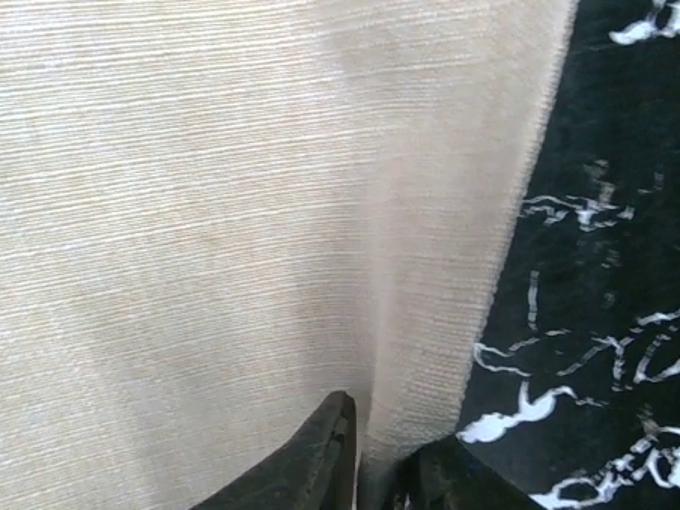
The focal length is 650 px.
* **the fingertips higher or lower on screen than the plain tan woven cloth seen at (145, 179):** lower
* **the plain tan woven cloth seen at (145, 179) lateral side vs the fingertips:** left
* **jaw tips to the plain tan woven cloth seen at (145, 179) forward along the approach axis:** 25 millimetres
